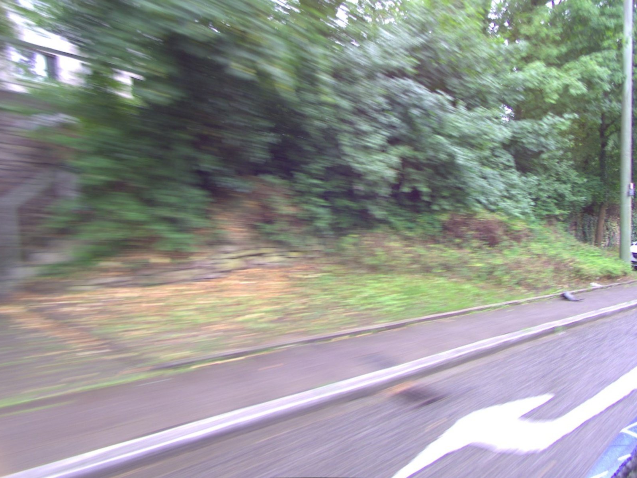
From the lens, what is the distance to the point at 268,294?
651 cm

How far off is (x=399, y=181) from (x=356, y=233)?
265cm

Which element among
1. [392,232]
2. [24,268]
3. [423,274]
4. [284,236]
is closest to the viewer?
[24,268]

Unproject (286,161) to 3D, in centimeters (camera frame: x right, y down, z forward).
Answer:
(-70, -165, 871)

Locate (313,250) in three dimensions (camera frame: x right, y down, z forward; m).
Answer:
(-0.11, 0.24, 8.42)

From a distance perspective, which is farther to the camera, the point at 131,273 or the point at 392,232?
the point at 392,232

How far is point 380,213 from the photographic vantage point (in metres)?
9.14

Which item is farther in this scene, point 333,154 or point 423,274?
point 423,274

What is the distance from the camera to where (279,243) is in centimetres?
782

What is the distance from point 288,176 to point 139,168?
11.3 ft

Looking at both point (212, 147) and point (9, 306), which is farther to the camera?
point (212, 147)

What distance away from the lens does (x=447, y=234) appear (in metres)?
10.0

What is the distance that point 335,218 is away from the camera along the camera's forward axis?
899 centimetres

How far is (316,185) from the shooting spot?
827 centimetres

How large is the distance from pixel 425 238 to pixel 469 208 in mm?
1825

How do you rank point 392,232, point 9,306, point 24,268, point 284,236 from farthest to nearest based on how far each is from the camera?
point 392,232, point 284,236, point 24,268, point 9,306

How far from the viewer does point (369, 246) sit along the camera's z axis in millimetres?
8506

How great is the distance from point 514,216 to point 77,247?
10.8m

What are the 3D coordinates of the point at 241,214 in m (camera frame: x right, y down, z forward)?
(-1.46, -0.44, 7.47)

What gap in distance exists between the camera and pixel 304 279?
7205 mm

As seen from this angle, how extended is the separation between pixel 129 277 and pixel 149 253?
457 millimetres

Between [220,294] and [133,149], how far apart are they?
2575 mm

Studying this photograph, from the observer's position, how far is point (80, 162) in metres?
5.66
